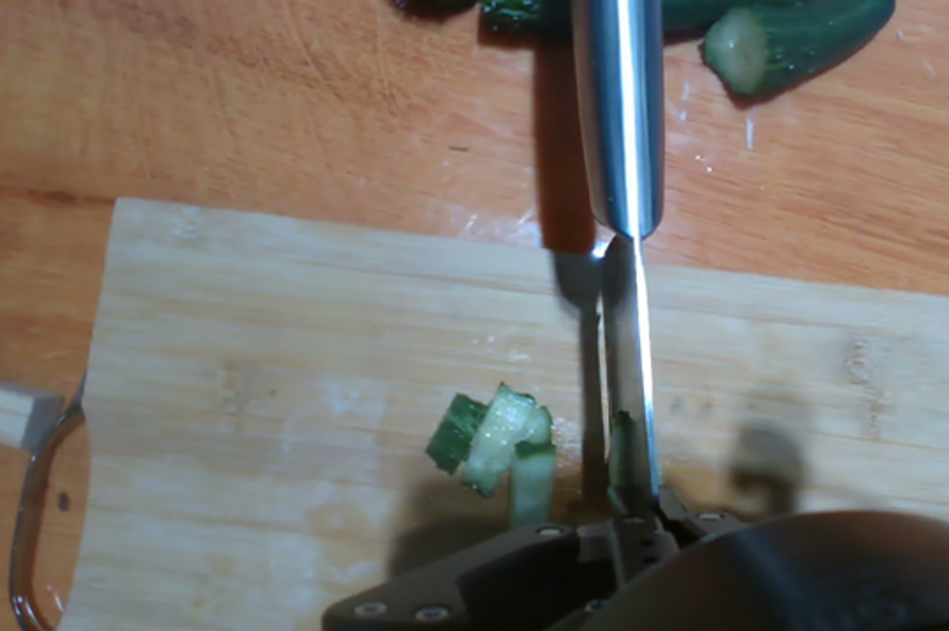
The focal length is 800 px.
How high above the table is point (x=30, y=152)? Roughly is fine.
Approximately 0 millimeters.
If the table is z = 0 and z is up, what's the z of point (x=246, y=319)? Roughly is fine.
Approximately 15 millimeters.
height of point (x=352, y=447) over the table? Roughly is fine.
Approximately 16 millimeters.
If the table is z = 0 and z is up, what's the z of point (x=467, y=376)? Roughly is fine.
Approximately 16 millimeters.
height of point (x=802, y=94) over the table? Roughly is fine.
Approximately 0 millimeters.
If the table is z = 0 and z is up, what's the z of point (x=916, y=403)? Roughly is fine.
Approximately 16 millimeters.
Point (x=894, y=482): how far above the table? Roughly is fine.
Approximately 16 millimeters.
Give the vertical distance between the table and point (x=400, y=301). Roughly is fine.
Approximately 16 millimeters.
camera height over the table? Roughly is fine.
Approximately 305 millimeters.
